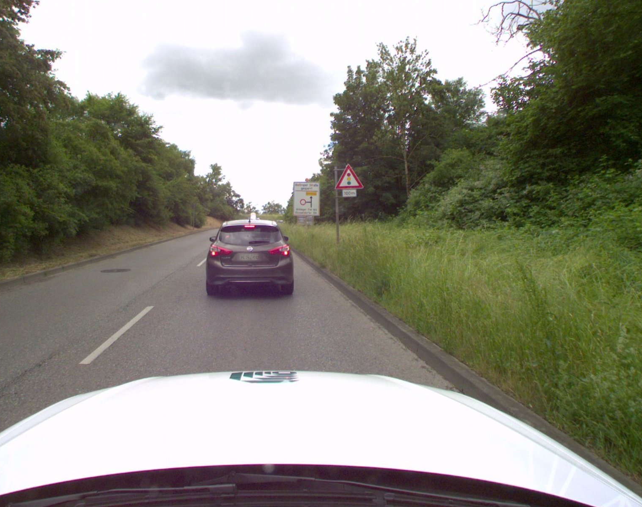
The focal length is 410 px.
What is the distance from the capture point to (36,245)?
1308 cm

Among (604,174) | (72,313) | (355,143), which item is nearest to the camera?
(72,313)

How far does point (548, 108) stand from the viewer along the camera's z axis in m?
14.8

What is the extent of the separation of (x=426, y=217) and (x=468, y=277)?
15.1 m

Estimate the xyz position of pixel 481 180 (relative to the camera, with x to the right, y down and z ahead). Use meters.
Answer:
(6.25, -2.97, 17.42)

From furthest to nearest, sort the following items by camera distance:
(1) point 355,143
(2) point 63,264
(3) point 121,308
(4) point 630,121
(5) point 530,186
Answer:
(1) point 355,143 > (5) point 530,186 > (4) point 630,121 > (2) point 63,264 > (3) point 121,308

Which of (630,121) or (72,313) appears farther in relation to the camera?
(630,121)

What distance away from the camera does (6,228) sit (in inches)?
400

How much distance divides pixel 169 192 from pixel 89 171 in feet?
46.6

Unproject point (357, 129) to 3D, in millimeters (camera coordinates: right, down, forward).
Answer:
(2755, -9915, 33176)

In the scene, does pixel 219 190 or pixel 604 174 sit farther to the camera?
pixel 219 190

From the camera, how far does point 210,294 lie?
8.18 metres

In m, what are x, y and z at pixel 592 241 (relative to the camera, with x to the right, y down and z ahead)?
(4.29, -0.23, 7.39)

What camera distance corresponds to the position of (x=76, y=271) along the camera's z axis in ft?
35.6

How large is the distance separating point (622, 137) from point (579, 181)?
258 centimetres

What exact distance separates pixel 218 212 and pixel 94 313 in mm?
67496

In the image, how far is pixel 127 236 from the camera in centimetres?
2299

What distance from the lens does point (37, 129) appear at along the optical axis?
1358 cm

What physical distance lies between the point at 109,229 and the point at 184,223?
73.1 feet

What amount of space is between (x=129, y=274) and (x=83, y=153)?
24.4ft

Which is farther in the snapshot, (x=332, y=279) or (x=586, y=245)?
(x=332, y=279)

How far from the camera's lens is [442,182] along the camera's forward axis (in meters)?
25.5

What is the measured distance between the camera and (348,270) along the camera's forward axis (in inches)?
366
